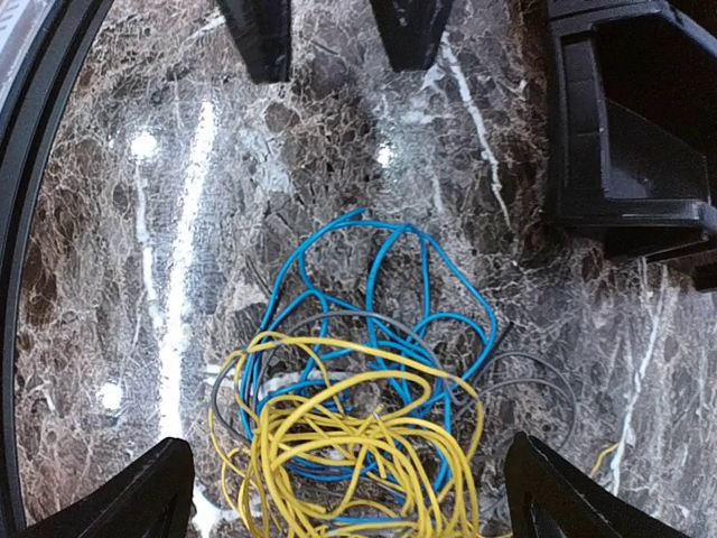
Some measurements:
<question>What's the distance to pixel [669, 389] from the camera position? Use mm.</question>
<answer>About 170 millimetres.</answer>
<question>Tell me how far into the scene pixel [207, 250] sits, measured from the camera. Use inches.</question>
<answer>Close to 6.3 inches.</answer>
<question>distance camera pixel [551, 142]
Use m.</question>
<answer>The camera is 0.154 metres from pixel [551, 142].</answer>
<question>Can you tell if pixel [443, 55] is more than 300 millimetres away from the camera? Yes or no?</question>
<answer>no</answer>
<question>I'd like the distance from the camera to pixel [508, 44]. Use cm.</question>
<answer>19.1 centimetres, roughly.</answer>
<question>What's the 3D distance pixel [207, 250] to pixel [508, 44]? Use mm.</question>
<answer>Roughly 205 millimetres.</answer>
